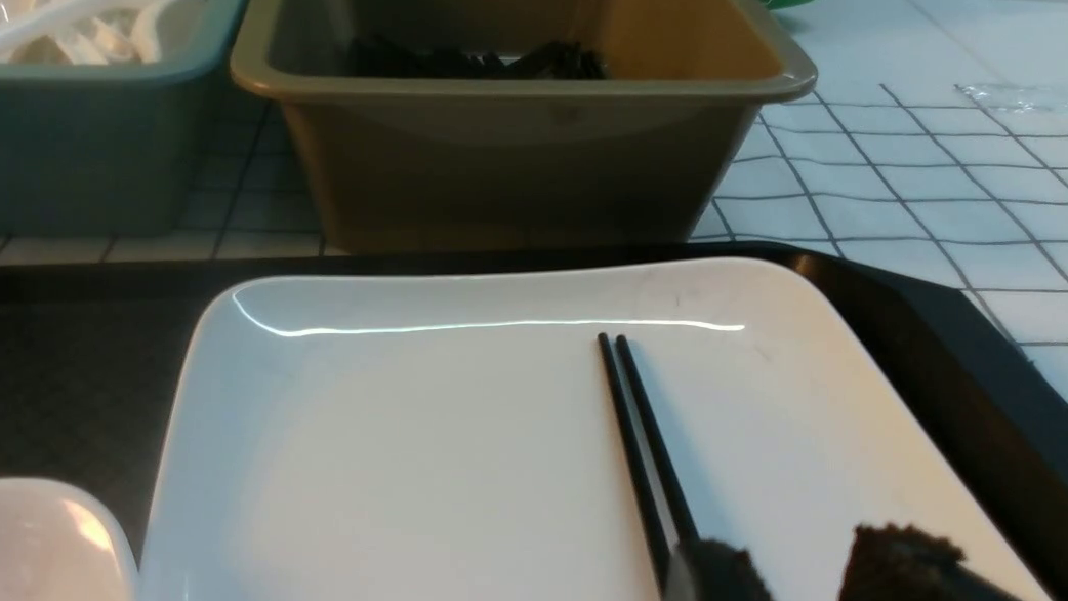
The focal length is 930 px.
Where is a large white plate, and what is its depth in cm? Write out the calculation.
Location: (395, 532)
Endpoints: (152, 509), (954, 475)
Size in the image = √((954 − 152)² + (509 − 475)²) = 803 px
Real size ≈ 26.0 cm
Distance from the camera = focal length × real size ÷ size in the image = 930 × 26.0 ÷ 803 = 30.1 cm
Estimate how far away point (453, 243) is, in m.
0.430
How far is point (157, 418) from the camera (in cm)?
33.8
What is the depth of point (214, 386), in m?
0.328
